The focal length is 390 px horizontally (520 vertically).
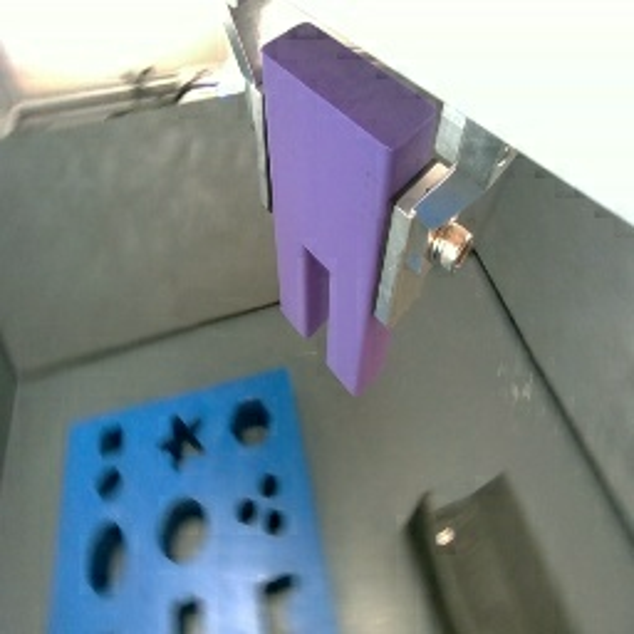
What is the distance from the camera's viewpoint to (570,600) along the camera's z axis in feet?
1.228

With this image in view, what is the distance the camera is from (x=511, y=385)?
0.484 metres

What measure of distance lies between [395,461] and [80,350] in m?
0.397

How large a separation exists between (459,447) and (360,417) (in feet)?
0.380

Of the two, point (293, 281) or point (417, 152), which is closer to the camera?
point (417, 152)

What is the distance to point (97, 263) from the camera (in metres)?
0.472

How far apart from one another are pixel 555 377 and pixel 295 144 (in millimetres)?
467

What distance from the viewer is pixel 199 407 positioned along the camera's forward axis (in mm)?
407

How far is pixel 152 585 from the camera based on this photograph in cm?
33.0

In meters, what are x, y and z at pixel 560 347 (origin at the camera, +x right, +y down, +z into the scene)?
(0.310, 0.026, 0.473)

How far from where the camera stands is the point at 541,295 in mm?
500

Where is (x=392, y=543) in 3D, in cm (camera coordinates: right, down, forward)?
(8.5, 17.3, 39.6)

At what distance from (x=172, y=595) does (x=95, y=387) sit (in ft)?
0.774

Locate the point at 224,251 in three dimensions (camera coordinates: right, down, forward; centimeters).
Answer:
(-11.1, -6.7, 50.4)

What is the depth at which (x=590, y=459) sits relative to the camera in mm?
436

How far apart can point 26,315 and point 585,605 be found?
65.1cm

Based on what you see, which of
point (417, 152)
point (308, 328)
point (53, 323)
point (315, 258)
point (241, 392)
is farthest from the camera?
point (53, 323)

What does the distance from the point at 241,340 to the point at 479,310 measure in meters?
0.328

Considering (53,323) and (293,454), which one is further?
(53,323)

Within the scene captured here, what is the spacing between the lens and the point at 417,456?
439 millimetres

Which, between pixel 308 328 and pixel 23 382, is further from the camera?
pixel 23 382

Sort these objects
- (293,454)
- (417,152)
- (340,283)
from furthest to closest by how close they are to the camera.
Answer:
(293,454), (340,283), (417,152)

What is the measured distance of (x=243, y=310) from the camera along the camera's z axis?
1.720 ft
